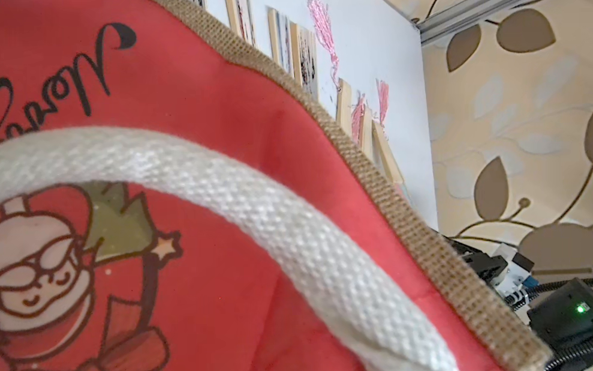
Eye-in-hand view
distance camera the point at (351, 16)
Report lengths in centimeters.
68.1 centimeters

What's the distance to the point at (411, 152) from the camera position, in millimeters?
773 millimeters

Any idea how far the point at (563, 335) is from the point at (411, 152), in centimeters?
38.1 centimeters

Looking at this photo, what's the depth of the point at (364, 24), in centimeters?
71.0 centimeters

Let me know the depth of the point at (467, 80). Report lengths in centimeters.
87.3 centimeters

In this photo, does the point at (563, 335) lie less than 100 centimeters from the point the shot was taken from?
yes

